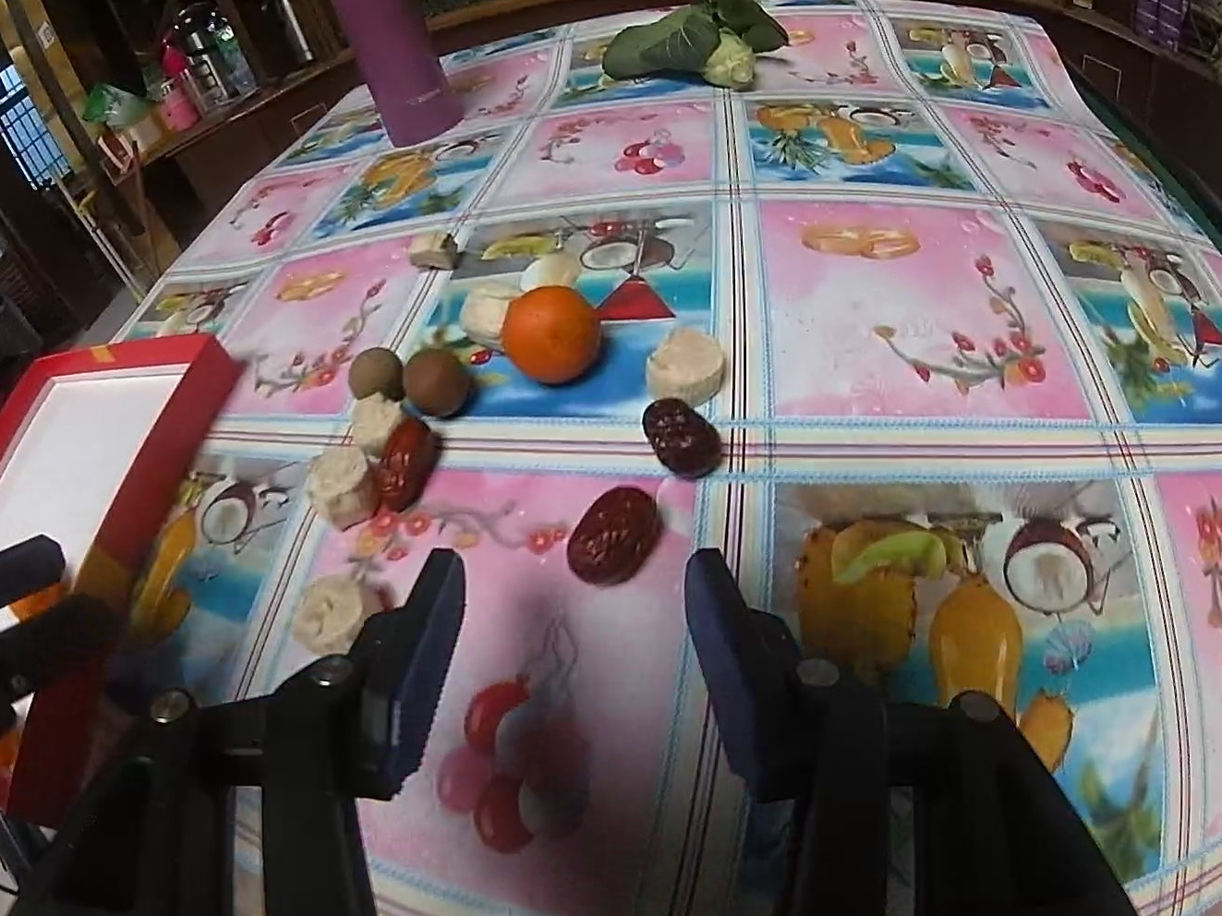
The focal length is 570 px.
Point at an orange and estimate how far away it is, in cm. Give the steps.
Position in the image: (550, 332)
Opposite edges: (516, 299), (586, 369)
Apparent size = sqrt((586 - 516)^2 + (369 - 299)^2) = 99 px
Real size: about 3.4 cm
Distance from the camera = focal length * real size / apparent size = 570 * 3.4 / 99 = 19.6 cm
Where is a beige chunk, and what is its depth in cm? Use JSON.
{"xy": [339, 483], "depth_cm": 17.6}
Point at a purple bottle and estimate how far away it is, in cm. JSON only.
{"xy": [385, 12], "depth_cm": 32.8}
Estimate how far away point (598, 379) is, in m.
0.199
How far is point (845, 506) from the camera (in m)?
0.147
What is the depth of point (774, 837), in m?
0.097
